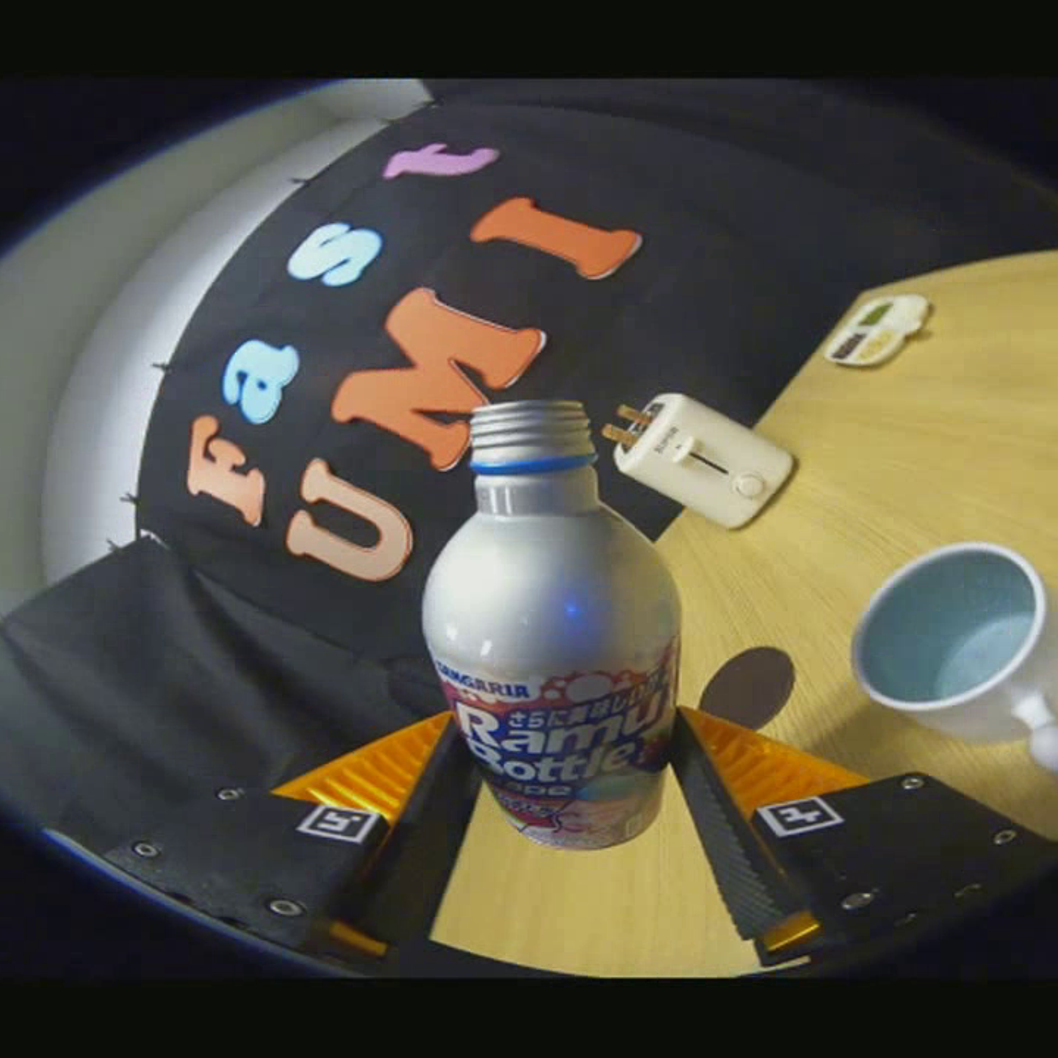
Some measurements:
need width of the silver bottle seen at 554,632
About 6.1 cm
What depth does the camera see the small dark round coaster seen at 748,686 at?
About 35.3 cm
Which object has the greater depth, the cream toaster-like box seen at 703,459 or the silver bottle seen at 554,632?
The cream toaster-like box
